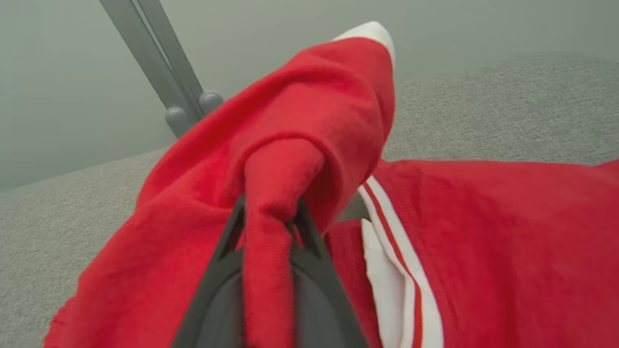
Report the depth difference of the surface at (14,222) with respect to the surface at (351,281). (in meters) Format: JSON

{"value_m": 0.085}

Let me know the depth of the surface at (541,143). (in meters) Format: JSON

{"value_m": 0.246}

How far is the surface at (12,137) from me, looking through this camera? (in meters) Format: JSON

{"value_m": 0.543}

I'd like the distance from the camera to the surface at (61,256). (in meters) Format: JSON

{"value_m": 0.227}

